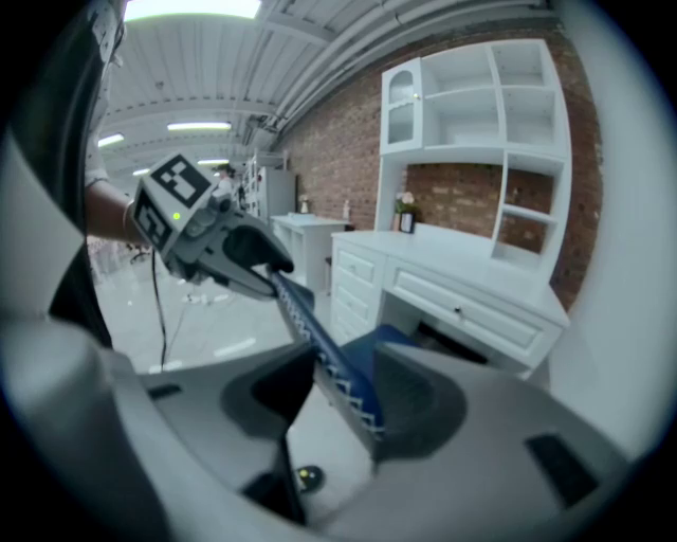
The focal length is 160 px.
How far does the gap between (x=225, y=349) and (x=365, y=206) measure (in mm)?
1680

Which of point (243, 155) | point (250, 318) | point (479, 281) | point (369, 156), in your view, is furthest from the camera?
point (243, 155)

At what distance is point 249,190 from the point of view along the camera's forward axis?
329.6cm

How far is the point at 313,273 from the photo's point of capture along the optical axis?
1.60 metres

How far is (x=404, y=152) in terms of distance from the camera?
795mm

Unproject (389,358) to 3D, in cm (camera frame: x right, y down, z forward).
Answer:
(2.4, 4.9, 7.6)

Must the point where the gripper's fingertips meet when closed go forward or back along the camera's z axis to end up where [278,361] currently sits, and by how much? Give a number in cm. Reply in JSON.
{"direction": "back", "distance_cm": 4.4}

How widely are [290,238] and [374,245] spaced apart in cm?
153.5

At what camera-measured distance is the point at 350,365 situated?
0.09 metres

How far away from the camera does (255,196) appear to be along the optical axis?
2.74 m

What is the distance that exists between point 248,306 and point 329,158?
76.18 inches

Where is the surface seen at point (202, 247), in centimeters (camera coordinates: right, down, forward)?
(-15.3, -2.1, 13.5)

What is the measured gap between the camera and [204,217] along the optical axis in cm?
13.8

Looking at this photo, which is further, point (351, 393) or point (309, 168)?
point (309, 168)

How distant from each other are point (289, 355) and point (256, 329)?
1296 mm

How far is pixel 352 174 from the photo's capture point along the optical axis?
60.52 inches

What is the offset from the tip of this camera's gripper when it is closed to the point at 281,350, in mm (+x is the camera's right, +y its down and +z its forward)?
(-25, -10, -34)

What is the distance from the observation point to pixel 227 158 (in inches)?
151.83

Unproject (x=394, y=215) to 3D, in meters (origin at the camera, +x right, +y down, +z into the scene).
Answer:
(0.368, -0.388, 1.138)

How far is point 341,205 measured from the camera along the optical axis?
5.884ft

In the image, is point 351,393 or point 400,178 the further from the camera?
point 400,178

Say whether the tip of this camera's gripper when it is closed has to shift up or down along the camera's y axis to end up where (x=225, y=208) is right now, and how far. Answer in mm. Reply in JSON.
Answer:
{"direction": "up", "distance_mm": 124}

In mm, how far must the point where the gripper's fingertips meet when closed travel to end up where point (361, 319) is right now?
763

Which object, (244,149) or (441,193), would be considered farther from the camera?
(244,149)

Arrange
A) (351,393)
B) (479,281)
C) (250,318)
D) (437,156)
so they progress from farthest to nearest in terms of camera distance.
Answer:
(250,318)
(437,156)
(479,281)
(351,393)

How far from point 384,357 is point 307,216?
1.98 metres

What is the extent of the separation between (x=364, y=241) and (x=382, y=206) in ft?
1.46
